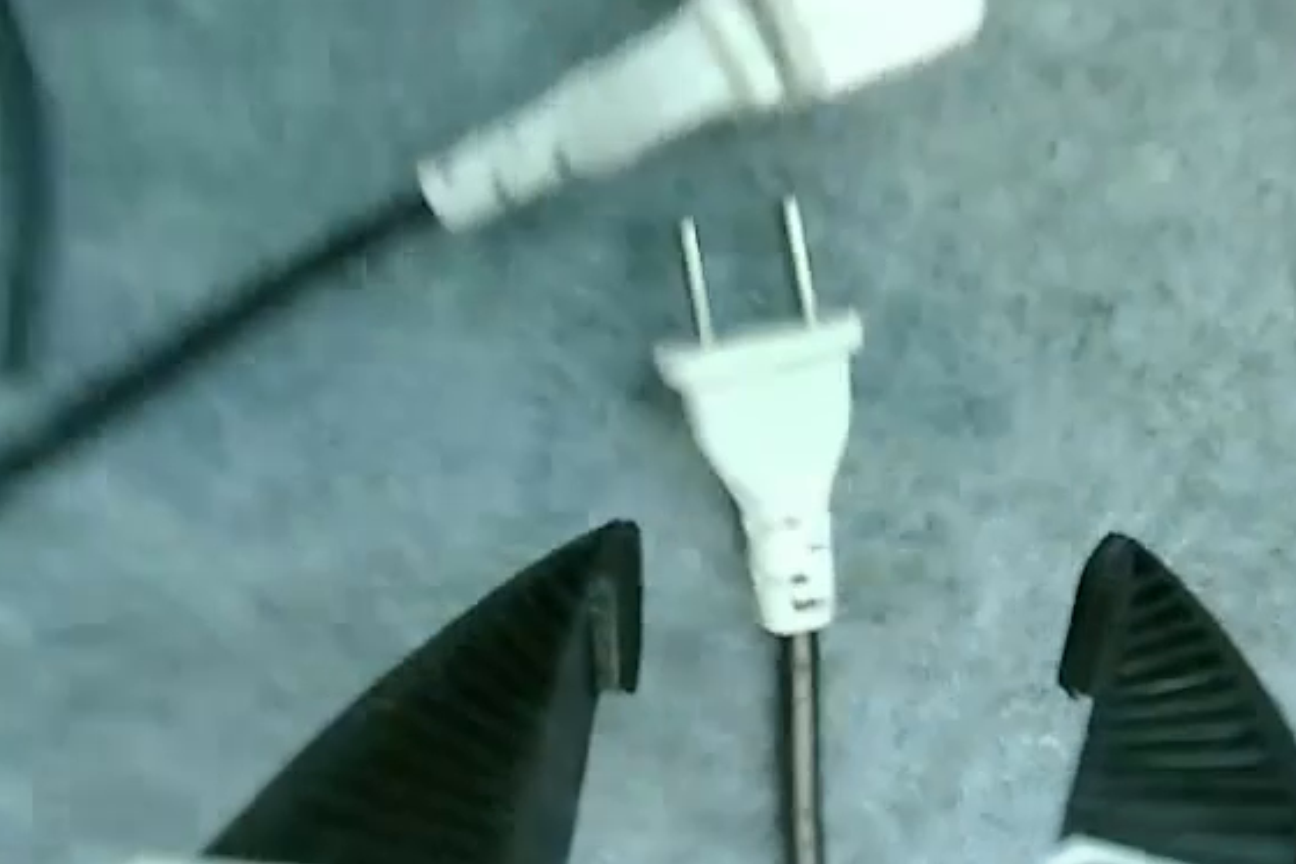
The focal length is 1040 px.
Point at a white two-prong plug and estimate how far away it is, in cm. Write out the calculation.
Location: (763, 392)
Opposite edges: (698, 446), (848, 385)
Size in the image = sqrt((848 - 698)^2 + (446 - 385)^2) = 162 px
Real size ≈ 2.0 cm
Depth = focal length * real size / size in the image = 1040 * 2.0 / 162 = 12.8 cm
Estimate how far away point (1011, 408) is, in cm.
14.4
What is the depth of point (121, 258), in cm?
12.0
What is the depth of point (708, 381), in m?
0.13
